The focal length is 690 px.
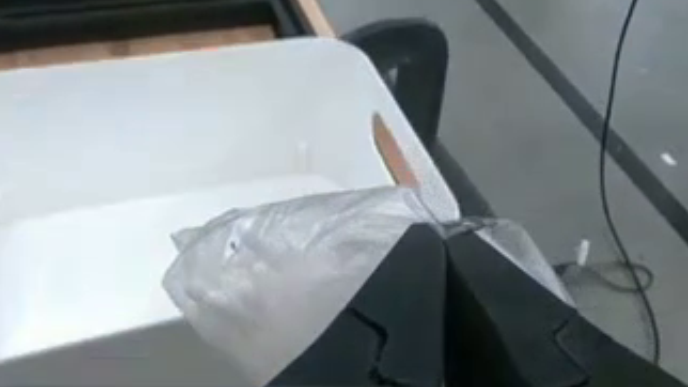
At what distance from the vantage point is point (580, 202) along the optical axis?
1.573 meters

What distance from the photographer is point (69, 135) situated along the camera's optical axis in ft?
0.984

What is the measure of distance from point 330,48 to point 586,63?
5.958ft

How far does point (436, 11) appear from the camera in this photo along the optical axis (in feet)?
6.865

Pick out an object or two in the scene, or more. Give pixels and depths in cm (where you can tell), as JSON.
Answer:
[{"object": "white packet", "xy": [283, 264]}, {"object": "empty white bin", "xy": [90, 180], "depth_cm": 31.9}]

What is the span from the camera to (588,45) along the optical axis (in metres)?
2.011

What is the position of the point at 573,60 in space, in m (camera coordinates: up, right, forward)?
(0.387, 0.673, 1.953)

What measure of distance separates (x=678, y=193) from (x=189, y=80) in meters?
1.623

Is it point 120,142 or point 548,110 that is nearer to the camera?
point 120,142

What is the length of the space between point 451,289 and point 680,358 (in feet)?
4.742

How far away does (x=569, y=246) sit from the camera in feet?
4.853

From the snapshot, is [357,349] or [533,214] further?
[533,214]

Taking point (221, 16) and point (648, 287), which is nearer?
point (221, 16)

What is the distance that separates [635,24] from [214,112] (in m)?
2.188

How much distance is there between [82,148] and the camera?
1.005 ft

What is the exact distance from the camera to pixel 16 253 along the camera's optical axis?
319 millimetres

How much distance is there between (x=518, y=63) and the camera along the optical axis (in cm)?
193.5

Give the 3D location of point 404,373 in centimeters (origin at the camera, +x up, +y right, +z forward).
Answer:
(-1.6, 0.6, 6.3)
